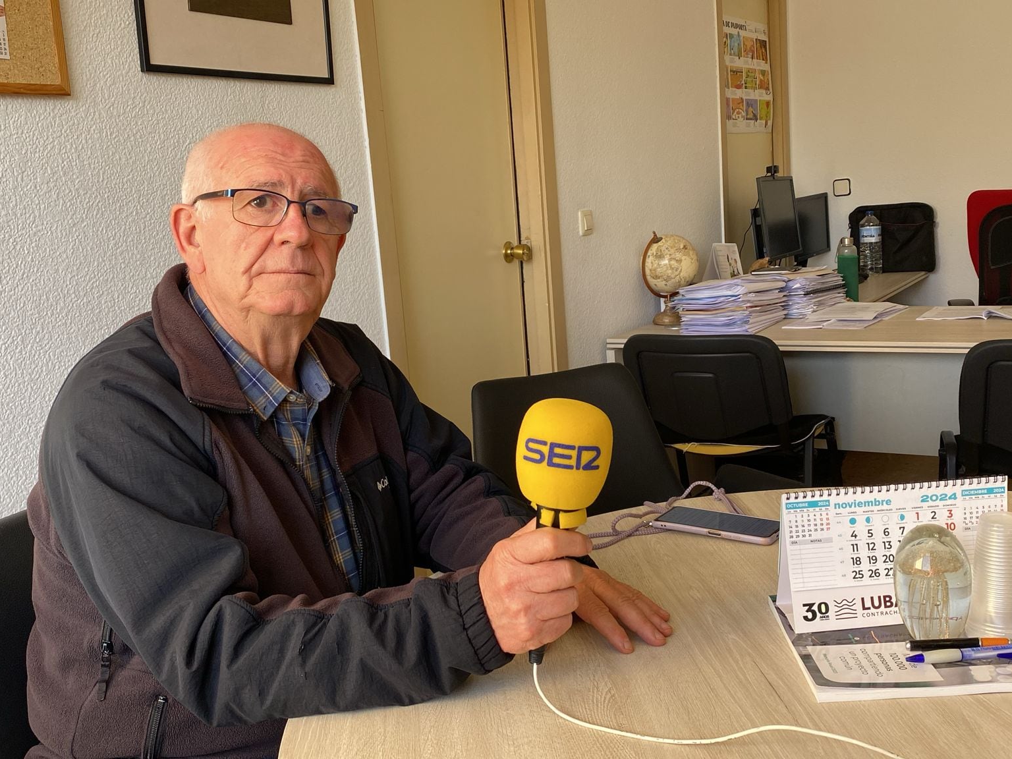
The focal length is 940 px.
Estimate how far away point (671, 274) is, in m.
3.81
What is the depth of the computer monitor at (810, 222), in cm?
511.3
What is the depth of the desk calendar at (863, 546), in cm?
110.7
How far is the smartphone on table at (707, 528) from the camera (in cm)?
150.3
